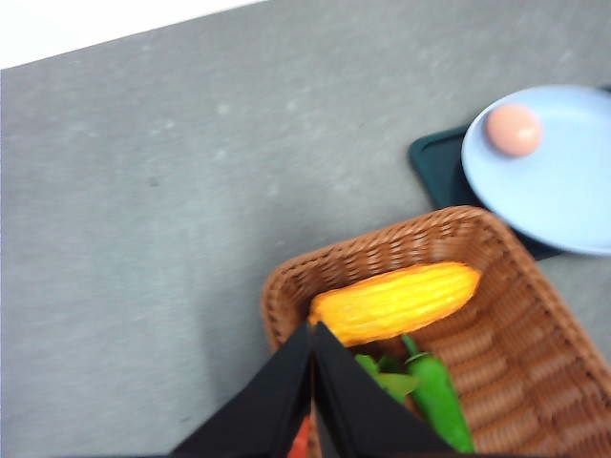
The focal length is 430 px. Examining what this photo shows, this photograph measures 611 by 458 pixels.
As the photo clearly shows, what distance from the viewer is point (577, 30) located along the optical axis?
0.570 metres

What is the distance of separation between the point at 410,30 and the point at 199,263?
0.427 meters

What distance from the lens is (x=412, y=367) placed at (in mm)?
305

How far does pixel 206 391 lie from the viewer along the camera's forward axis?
1.146 ft

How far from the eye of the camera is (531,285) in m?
0.315

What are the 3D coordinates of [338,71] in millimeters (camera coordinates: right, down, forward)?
(27, -203, 560)

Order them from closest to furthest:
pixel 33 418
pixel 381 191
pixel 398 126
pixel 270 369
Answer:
pixel 270 369 < pixel 33 418 < pixel 381 191 < pixel 398 126

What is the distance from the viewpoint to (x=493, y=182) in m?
0.434

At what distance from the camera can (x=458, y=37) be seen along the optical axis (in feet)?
1.898

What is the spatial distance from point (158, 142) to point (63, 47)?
10.09 inches

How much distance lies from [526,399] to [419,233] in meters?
0.144

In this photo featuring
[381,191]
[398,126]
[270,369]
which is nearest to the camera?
[270,369]

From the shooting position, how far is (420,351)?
1.115 feet

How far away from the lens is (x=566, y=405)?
0.294 m

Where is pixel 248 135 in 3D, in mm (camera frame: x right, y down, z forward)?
(-81, -108, 506)

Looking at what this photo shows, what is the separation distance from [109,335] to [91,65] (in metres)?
0.411

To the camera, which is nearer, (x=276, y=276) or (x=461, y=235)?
(x=276, y=276)

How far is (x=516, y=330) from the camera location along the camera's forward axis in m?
0.326

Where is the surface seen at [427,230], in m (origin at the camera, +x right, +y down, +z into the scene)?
(0.088, 0.002, 0.349)

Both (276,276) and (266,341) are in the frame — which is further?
(266,341)

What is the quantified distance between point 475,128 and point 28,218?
0.479m

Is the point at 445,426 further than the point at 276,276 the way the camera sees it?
No

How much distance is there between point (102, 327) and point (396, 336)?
25.7 cm
